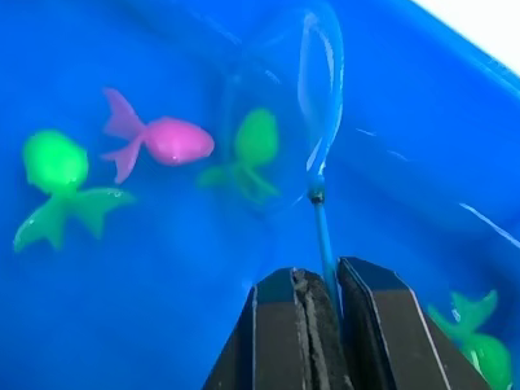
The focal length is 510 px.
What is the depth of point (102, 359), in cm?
14.6
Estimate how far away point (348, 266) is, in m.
0.085
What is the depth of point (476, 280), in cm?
19.2
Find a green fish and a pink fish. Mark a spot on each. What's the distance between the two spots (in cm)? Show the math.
Green fish: pixel (54, 160), depth ≈ 15.2 cm
Pink fish: pixel (175, 143), depth ≈ 16.7 cm
Offset across the image ≈ 3.5 cm
Depth offset = 16.7 − 15.2 = 1.5 cm
Total distance = √(offset across the image² + depth offset²) = √(3.5² + 1.5²) = 3.8 cm
